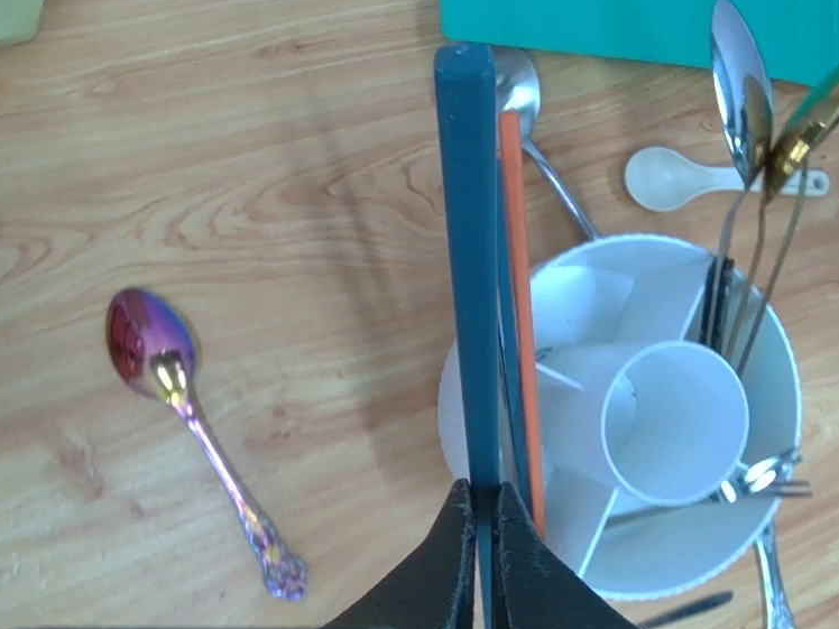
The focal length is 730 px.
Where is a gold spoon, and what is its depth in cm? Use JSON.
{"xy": [813, 129], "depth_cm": 24.9}
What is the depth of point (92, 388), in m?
0.331
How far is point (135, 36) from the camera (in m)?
0.327
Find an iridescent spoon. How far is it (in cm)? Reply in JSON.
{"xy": [200, 436], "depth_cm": 34.1}
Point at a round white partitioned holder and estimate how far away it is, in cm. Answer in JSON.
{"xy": [773, 401], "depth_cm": 33.0}
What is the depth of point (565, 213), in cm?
38.5
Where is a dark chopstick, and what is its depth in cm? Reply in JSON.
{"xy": [466, 248], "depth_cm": 10.3}
